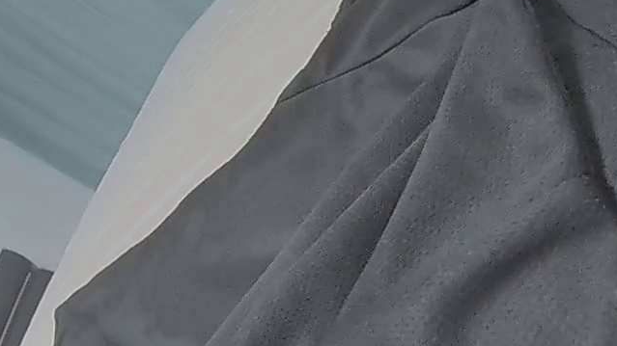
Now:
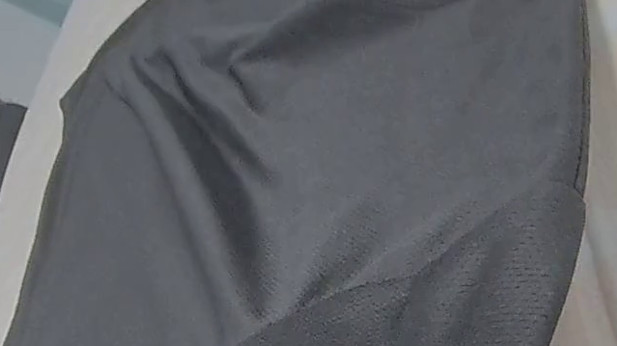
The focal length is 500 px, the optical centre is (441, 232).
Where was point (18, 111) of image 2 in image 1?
[43, 283]
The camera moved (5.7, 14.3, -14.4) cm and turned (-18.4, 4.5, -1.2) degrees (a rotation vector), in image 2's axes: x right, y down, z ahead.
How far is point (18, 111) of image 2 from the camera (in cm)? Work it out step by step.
In image 1: (43, 283)
Lens distortion: too large to triangulate
Depth by eye ~ 188.5 cm
